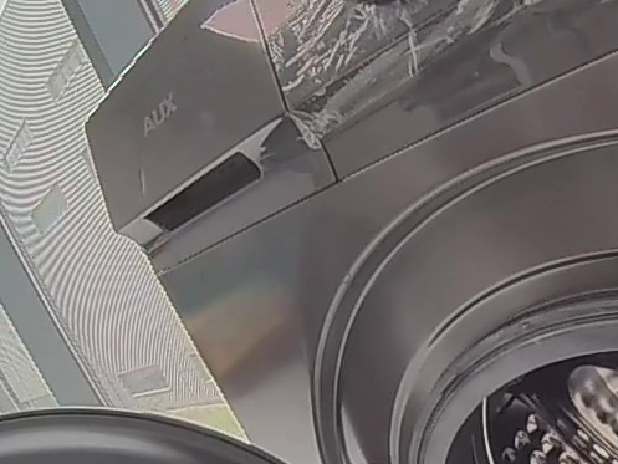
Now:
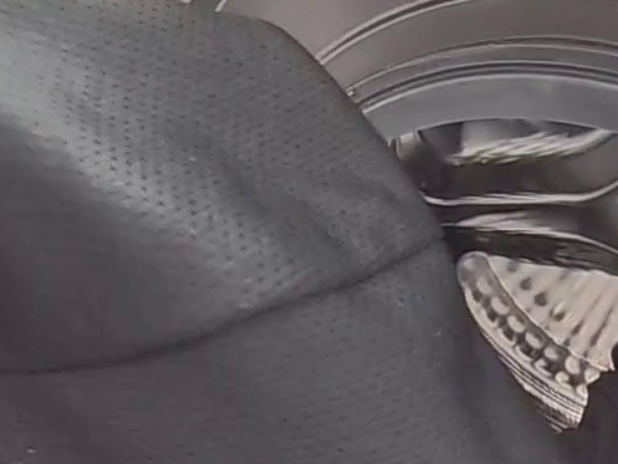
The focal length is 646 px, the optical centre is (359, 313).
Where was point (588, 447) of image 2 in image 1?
out of view
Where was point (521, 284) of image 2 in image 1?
out of view
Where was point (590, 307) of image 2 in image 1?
out of view
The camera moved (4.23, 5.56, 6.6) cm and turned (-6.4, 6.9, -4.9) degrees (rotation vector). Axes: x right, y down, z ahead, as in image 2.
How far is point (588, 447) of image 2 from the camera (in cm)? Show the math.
In image 1: out of view, so can't triangulate
Estimated depth ~ 40.3 cm
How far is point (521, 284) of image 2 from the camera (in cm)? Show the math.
In image 1: out of view, so can't triangulate
Estimated depth ~ 57.7 cm
